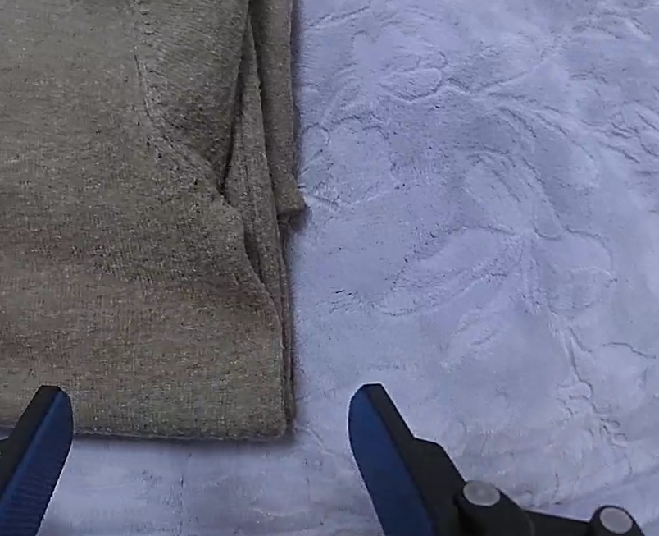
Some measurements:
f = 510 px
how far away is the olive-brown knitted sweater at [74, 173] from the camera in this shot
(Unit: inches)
6.8 inches
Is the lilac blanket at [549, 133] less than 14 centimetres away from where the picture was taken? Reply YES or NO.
NO
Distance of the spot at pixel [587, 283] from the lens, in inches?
7.9 inches
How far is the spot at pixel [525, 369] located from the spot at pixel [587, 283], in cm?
4.6 centimetres
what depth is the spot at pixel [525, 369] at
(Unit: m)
0.198 metres
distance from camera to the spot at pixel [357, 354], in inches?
7.8 inches
